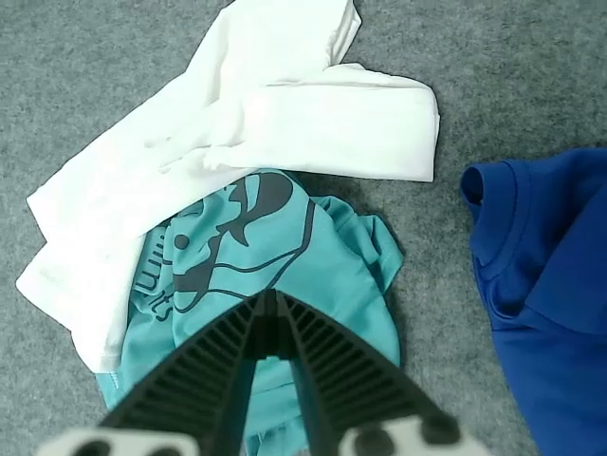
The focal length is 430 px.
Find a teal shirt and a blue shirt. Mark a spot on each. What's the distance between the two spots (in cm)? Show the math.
Teal shirt: pixel (258, 235), depth: about 24.5 cm
Blue shirt: pixel (538, 241), depth: about 22.8 cm
Gap in the image plane: about 15.0 cm
Depth gap = 24.5 - 22.8 = 1.7 cm
Total distance = sqrt(gap in the image plane^2 + depth gap^2) = sqrt(15.0^2 + 1.7^2) = 15.1 cm
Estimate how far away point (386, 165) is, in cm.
27.2
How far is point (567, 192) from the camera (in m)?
0.227
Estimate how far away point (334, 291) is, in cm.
25.6
